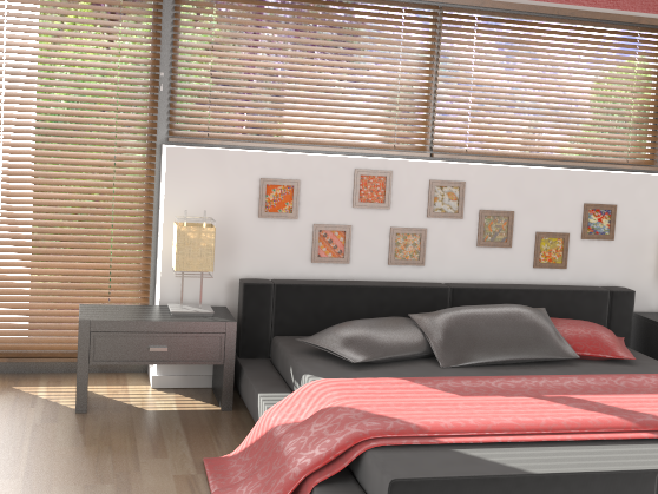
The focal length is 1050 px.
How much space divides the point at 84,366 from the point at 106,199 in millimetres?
997

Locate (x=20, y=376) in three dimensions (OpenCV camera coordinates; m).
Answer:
(-1.54, 0.65, 5.38)

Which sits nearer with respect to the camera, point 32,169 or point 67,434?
point 67,434

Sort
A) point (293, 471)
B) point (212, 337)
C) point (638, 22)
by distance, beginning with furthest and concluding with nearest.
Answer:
point (638, 22) > point (212, 337) > point (293, 471)

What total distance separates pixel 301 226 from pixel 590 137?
187 cm

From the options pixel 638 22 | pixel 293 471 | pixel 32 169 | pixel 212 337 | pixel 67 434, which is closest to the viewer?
pixel 293 471

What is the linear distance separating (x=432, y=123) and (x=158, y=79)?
58.8 inches

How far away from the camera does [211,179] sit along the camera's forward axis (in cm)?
523

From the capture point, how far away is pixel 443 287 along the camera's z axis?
5.38m

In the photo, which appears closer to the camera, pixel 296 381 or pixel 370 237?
pixel 296 381

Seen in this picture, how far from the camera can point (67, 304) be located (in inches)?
214

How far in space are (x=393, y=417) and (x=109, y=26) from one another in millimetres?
2761

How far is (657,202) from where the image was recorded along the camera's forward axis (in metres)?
5.79

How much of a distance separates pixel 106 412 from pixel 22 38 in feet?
6.14

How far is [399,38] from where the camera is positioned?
562 centimetres

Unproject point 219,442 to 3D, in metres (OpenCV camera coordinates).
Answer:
(-0.46, 0.82, 4.46)

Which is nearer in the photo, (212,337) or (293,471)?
(293,471)

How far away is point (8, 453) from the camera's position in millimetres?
4207

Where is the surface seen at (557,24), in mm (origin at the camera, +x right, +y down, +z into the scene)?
(1303, -1275, 5880)

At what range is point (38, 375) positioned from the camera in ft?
17.8

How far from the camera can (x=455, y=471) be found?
3.27 metres

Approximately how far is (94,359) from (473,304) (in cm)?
192

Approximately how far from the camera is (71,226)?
537 cm
